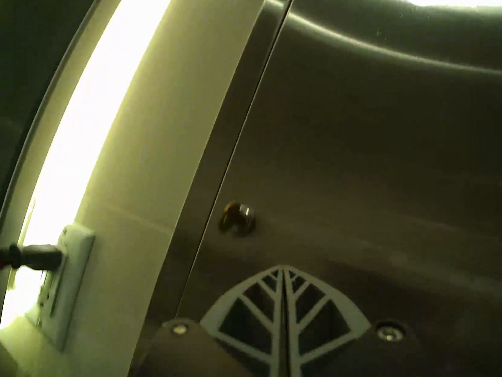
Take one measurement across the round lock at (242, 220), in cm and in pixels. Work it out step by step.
Actual size ≈ 2.4 cm
Edges: (221, 215), (255, 223)
Apparent size = √((255 − 221)² + (223 − 215)²) = 35 px
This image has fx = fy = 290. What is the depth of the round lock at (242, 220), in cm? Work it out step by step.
Depth = focal length × actual size / apparent size = 290 × 2.4 / 35 = 19.9 cm
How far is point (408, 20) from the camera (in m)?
0.207
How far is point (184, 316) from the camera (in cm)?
20.7
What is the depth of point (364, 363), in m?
0.065
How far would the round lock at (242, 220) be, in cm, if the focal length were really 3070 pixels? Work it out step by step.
Depth = focal length × actual size / apparent size = 3070 × 2.4 / 35 = 210.5 cm
